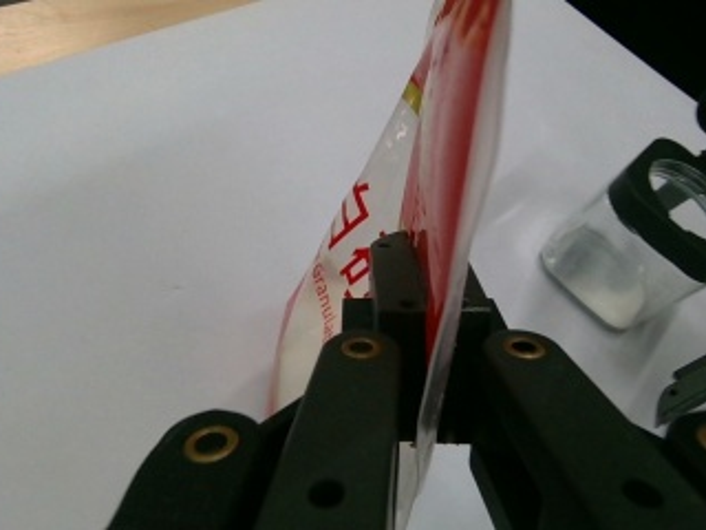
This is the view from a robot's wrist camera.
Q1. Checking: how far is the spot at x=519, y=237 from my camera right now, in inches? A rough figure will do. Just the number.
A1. 12

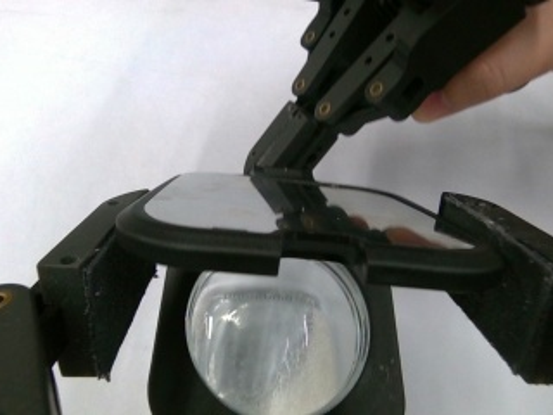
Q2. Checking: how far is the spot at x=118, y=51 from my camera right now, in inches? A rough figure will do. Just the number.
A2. 11

